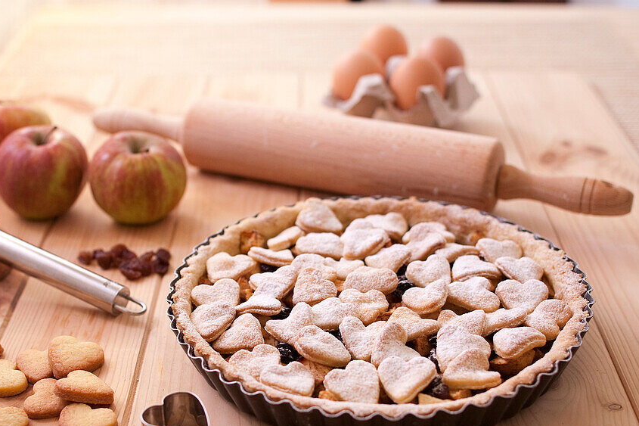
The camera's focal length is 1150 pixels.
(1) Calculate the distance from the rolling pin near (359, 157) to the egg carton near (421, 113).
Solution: 118 mm
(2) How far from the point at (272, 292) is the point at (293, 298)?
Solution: 13 mm
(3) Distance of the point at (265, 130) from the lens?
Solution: 882 mm
